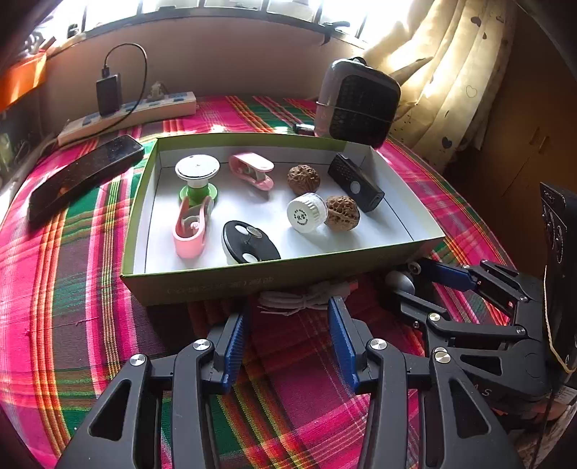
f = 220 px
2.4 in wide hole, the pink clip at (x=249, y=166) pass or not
Yep

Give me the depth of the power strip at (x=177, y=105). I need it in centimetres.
Roughly 27 cm

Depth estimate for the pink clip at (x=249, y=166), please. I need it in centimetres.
Roughly 19 cm

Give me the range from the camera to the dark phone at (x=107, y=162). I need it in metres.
Roughly 0.17 m

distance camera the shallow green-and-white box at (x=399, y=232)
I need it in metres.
Roughly 0.21 m

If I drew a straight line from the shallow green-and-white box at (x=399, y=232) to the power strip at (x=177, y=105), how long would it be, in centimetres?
Roughly 36 cm

